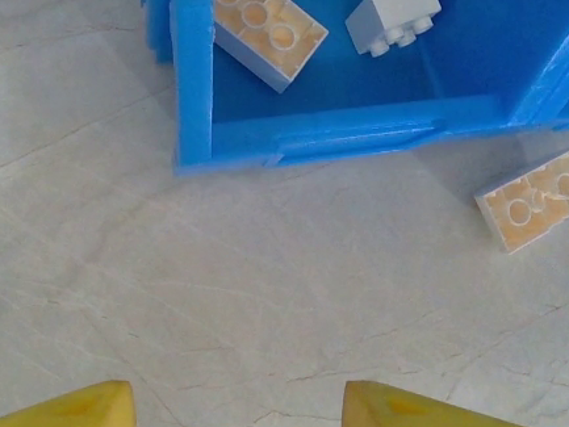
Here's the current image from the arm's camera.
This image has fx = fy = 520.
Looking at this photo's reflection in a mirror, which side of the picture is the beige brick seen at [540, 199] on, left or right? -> left
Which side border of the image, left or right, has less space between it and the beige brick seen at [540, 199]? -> right
